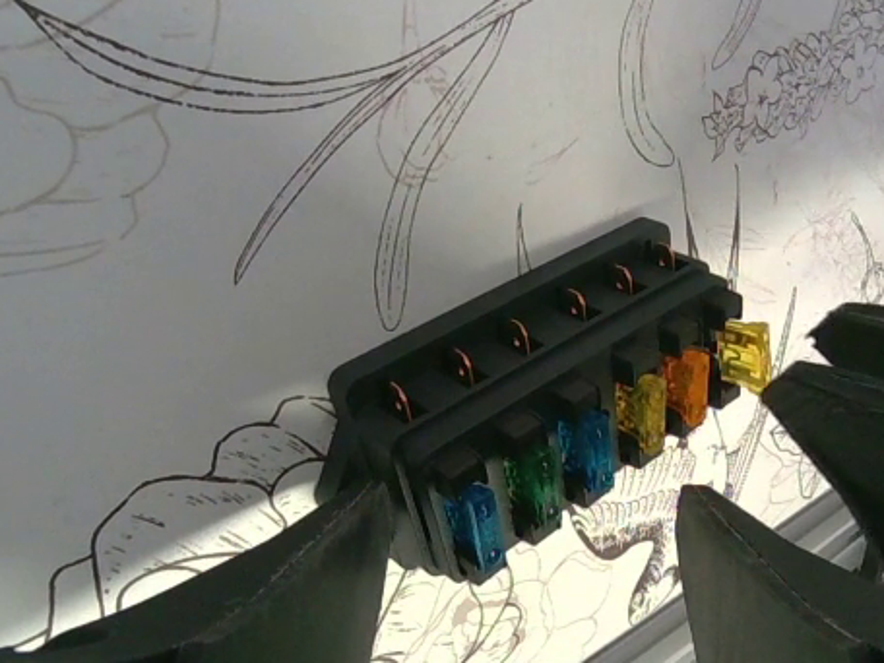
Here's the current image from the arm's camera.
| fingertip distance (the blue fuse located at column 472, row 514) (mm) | 13 |
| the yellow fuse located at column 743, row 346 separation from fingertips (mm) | 68 |
